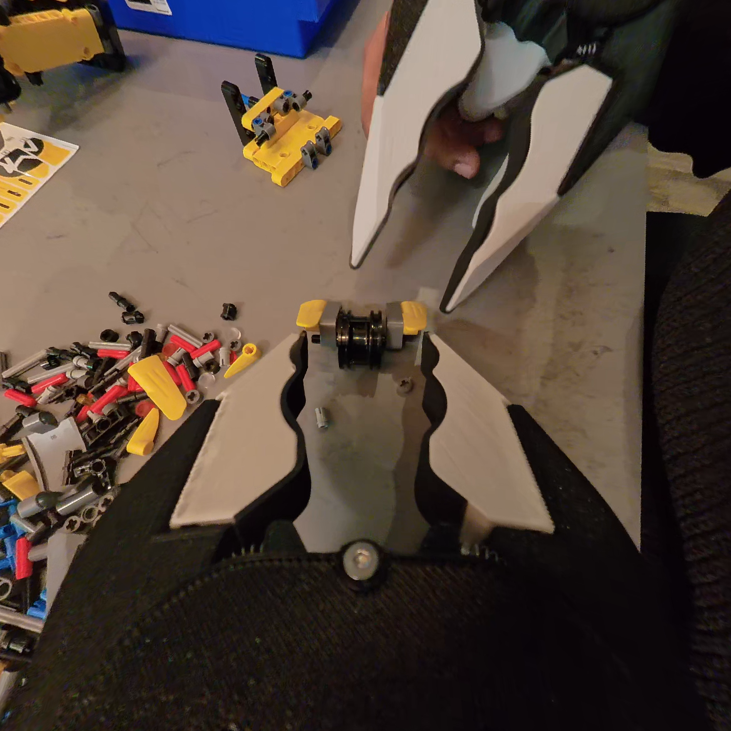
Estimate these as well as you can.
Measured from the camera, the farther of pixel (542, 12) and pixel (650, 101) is pixel (650, 101).
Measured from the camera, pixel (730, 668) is 108 millimeters away.
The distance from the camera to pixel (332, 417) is 159 millimeters.
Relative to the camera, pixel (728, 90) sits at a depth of 183 millimeters.
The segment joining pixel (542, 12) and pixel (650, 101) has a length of 166 millimeters.
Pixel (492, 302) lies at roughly 180 millimeters from the camera.
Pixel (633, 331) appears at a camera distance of 172 millimeters.
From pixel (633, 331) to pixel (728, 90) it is 160 millimeters.
